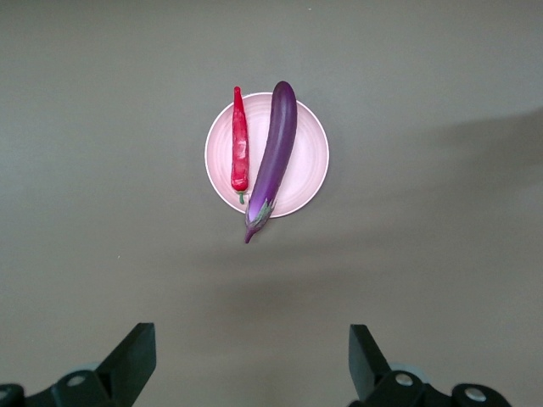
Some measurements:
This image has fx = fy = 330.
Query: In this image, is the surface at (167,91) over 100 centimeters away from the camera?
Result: no
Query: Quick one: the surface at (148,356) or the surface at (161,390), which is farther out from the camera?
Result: surface at (161,390)
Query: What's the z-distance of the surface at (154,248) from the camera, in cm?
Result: 56.7
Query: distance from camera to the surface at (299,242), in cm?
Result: 56.0
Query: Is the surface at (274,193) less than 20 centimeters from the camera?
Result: no
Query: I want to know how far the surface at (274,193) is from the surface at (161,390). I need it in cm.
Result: 42.1
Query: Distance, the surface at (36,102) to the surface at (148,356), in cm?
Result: 57.9
